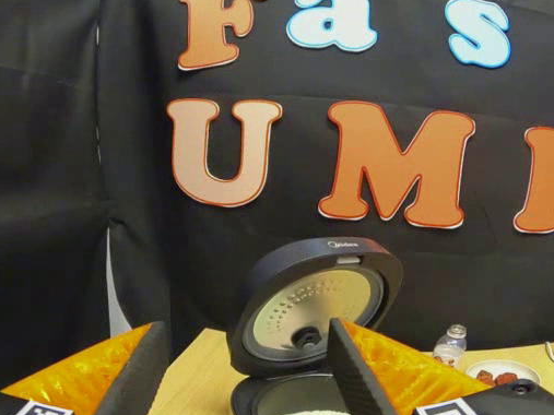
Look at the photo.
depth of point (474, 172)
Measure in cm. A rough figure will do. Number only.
76

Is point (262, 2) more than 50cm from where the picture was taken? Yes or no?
Yes.

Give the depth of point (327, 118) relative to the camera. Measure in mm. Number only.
790

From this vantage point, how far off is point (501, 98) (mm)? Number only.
719

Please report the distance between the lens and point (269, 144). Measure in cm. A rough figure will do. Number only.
82

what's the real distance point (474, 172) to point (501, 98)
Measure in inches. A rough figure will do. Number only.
9

